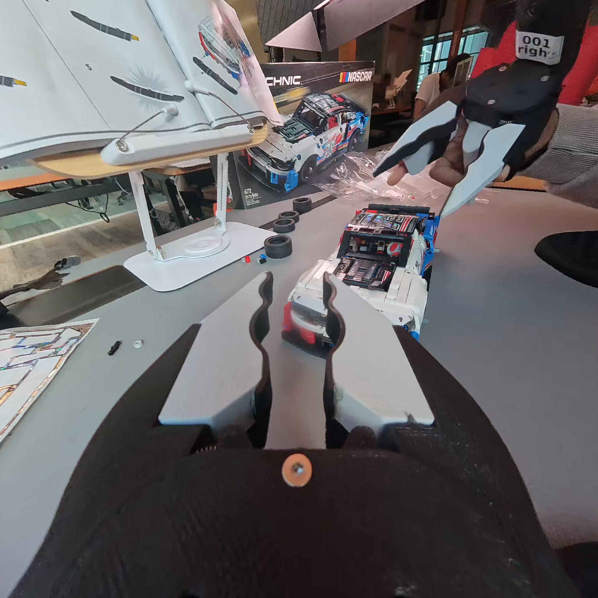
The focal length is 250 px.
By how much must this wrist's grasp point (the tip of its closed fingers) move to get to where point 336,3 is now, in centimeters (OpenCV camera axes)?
(8.1, -62.1, 38.8)

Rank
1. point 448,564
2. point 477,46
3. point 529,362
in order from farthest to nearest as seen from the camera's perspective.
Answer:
point 477,46, point 529,362, point 448,564

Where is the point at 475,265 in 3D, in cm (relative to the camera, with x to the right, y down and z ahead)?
(23.2, -4.3, 32.9)

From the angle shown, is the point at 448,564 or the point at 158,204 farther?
the point at 158,204

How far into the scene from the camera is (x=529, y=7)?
7.74 inches

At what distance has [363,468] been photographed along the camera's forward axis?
1.99 inches

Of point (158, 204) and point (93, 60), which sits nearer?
point (93, 60)

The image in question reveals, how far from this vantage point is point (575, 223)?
401 millimetres

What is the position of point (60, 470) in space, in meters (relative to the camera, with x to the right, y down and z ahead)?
(-0.158, 0.114, 0.167)

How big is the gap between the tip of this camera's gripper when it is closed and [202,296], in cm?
20.9

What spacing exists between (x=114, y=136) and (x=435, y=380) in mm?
338

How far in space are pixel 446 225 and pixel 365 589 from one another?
1.641ft

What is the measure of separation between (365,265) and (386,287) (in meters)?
0.038

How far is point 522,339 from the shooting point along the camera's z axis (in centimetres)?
22.5

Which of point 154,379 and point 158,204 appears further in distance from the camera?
point 158,204

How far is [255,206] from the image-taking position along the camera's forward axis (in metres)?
0.619

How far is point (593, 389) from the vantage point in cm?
18.2

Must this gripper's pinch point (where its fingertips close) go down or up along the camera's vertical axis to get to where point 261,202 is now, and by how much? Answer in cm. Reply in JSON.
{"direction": "up", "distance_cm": 22.4}

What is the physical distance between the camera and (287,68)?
50.8 cm

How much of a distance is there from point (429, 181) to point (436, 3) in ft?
24.035

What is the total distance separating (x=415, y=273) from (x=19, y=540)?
32.9cm

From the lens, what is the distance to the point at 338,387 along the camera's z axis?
7.2 cm

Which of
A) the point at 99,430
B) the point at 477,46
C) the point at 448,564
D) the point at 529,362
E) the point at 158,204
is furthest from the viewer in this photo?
the point at 477,46

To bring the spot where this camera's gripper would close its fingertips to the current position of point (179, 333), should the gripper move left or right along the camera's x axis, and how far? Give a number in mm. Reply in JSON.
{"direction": "left", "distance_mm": 127}

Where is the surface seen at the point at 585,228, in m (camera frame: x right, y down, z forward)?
(0.442, -0.109, 0.387)

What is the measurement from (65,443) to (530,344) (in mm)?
378

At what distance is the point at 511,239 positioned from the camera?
1.238ft
